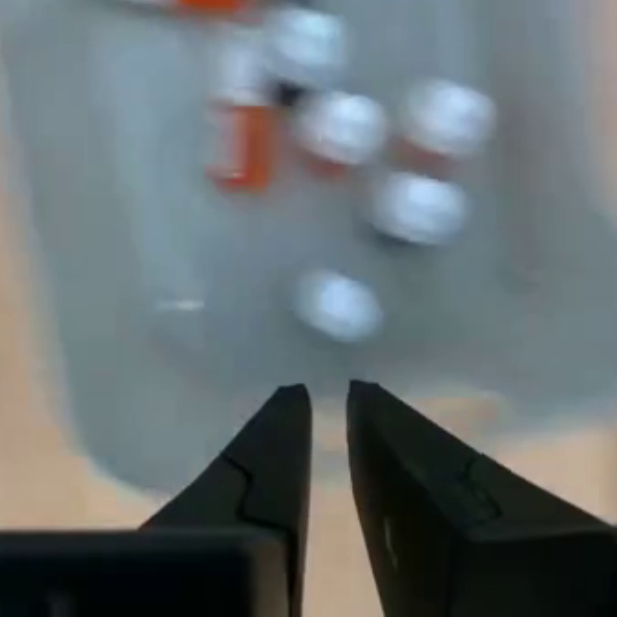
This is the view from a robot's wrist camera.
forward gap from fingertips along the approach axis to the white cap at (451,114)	11cm.
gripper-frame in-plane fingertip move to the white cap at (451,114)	Right: 5cm and up: 5cm.
